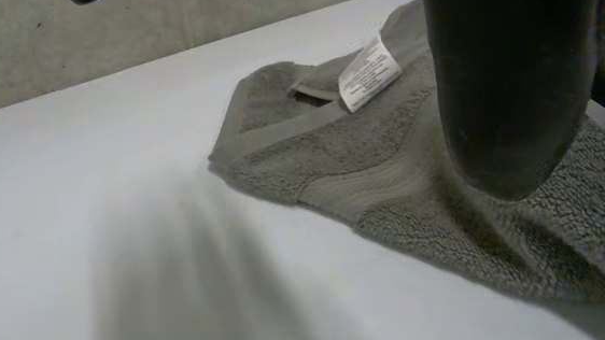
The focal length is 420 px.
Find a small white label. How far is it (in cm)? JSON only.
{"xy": [374, 69], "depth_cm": 30.0}
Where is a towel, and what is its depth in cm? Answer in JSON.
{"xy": [371, 167], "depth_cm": 27.0}
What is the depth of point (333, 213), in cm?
24.9
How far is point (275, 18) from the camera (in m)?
0.754
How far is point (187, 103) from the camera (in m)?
0.472
